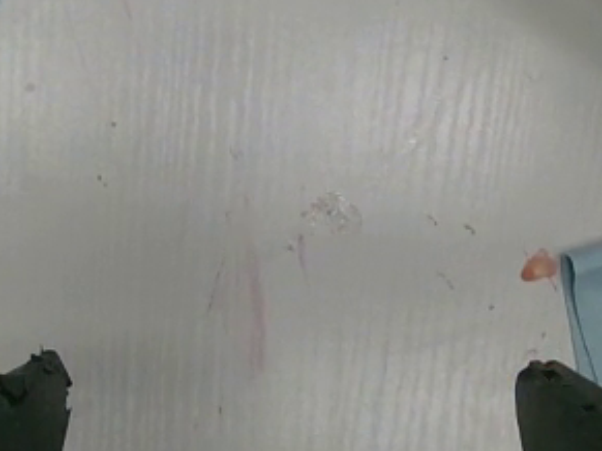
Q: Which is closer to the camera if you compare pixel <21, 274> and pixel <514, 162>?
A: pixel <21, 274>
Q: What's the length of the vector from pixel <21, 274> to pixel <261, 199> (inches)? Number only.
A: 2.7
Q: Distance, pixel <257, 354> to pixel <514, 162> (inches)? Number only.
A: 4.0
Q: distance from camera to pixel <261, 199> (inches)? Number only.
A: 9.4
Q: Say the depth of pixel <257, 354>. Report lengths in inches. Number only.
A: 9.5
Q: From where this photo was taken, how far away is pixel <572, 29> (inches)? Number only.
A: 10.3
